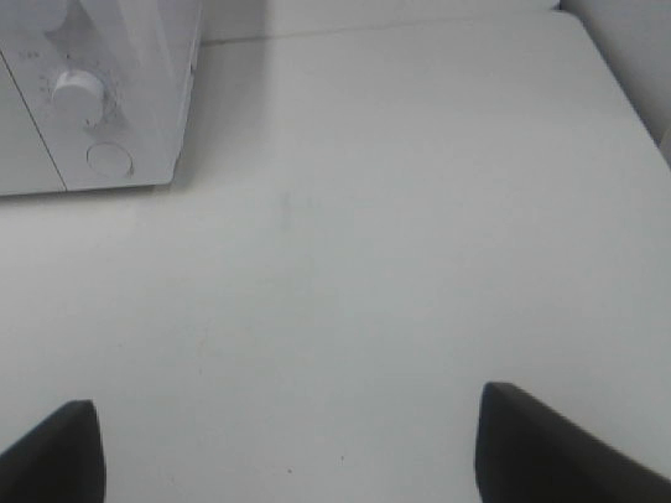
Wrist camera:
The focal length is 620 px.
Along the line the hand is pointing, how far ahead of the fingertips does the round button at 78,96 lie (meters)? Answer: 0.362 meters
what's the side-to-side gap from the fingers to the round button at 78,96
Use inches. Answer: 5.2 inches left
